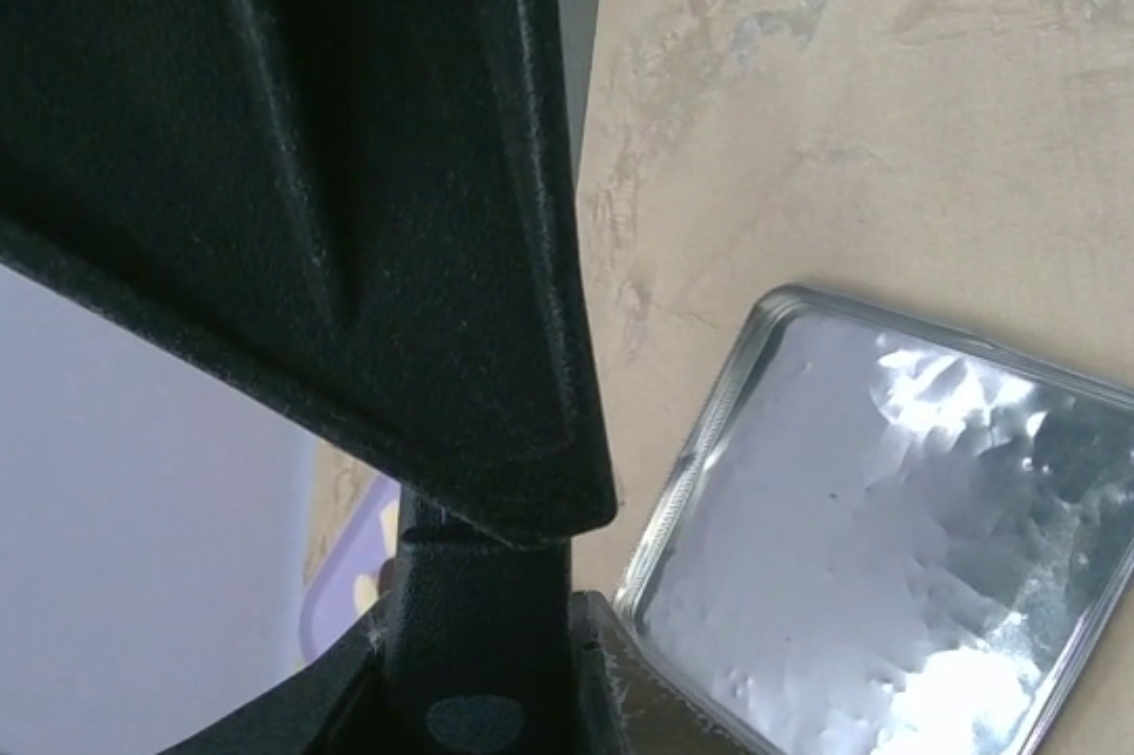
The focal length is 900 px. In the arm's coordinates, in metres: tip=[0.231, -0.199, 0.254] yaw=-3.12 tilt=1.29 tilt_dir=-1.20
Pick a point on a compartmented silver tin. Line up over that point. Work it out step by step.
Compartmented silver tin: pixel (915, 496)
Spot straight below the gripper: (1059, 679)
Error right in the picture: about -0.041 m
Error up in the picture: about 0.070 m
Picture right, in the arm's axes = (cos(yaw), sin(yaw)) = (cos(-3.12), sin(-3.12)) = (-1.000, -0.022)
Picture up, in the arm's axes = (-sin(yaw), cos(yaw)) = (0.022, -1.000)
Move = error right * picture right + error up * picture up = -0.041 * (-1.000, -0.022) + 0.070 * (0.022, -1.000) = (0.043, -0.069) m
New position = tip + move = (0.231, -0.199) + (0.043, -0.069) = (0.274, -0.268) m
Length of the move = sqrt(0.043^2 + (-0.069)^2) = 0.081 m
Lined up before moving (within 0.02 m)? 0.081 >= 0.02, so no
